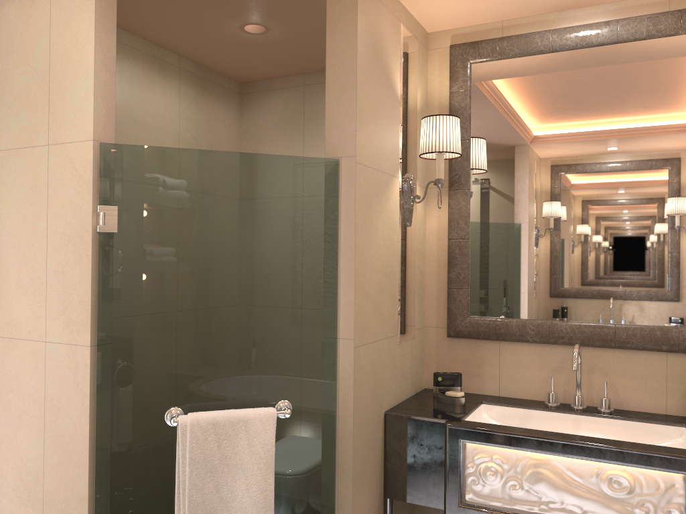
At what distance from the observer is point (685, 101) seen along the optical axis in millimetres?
2271

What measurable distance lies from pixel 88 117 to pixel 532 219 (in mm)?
1750

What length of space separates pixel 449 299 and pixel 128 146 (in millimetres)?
3647

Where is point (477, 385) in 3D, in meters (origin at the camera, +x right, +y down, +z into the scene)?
(0.59, 0.57, 2.63)

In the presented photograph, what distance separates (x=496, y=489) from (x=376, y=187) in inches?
45.6

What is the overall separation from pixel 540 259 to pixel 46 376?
6.28 ft

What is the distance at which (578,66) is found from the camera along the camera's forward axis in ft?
8.01

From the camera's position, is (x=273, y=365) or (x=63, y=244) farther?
(x=273, y=365)

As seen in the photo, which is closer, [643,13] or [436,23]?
[643,13]

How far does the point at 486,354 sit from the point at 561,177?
0.82 meters

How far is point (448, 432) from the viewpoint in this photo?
213cm

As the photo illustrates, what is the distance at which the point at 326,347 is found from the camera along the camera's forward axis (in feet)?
14.1

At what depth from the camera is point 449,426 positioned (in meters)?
2.13

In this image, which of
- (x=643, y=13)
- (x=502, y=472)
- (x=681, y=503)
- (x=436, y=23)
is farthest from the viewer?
(x=436, y=23)

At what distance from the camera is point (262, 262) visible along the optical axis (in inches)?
204

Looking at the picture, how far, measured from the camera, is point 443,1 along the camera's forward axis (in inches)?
95.0

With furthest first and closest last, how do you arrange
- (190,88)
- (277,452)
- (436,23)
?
(277,452) > (190,88) > (436,23)

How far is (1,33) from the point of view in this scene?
6.64 feet

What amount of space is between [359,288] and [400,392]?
0.61 metres

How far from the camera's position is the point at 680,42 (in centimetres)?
228

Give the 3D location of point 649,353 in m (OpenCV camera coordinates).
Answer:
(1.20, 0.38, 2.33)

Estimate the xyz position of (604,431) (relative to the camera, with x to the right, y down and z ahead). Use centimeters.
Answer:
(100, 67, 227)

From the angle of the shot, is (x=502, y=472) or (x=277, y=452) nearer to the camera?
(x=502, y=472)
